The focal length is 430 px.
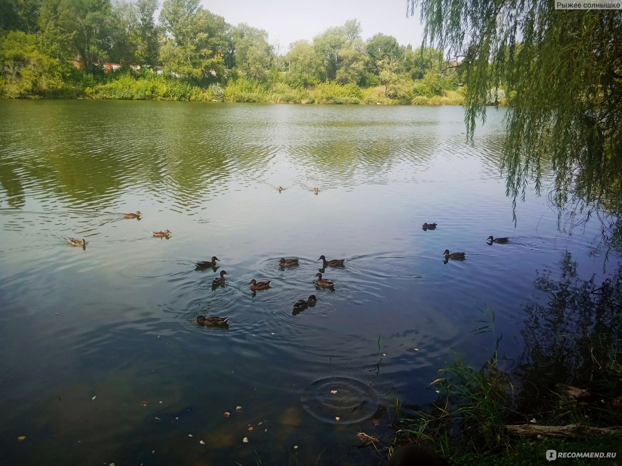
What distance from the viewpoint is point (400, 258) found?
43.2 feet

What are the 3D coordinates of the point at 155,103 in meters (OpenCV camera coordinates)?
(-23.20, -19.43, 64.50)

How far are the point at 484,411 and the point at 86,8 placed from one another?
92.8 m

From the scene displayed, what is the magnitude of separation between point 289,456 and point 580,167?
308 inches

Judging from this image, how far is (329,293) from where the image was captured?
10820 mm

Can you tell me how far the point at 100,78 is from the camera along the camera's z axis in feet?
238

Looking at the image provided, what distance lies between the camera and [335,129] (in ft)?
142

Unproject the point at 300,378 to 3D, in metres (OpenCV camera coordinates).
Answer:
(-0.19, 2.54, 7.54)

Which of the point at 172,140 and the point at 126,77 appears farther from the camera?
the point at 126,77

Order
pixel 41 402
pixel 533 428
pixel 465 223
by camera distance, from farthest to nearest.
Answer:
1. pixel 465 223
2. pixel 41 402
3. pixel 533 428

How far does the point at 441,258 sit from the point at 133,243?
971cm

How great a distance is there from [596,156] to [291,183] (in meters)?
15.8

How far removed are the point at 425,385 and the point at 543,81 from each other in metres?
5.96

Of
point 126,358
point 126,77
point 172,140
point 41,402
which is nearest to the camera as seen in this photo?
point 41,402

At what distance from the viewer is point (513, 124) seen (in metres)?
9.49

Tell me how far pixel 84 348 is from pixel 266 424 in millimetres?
4224

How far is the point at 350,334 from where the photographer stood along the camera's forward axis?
9039 millimetres

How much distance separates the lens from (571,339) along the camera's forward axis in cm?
850

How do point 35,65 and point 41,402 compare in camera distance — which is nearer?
point 41,402

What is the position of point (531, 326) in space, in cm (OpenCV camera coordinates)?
(468, 198, 916)

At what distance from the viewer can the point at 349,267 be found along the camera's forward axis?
1234 cm

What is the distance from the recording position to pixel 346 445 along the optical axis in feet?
19.9

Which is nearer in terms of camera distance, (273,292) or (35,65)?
(273,292)
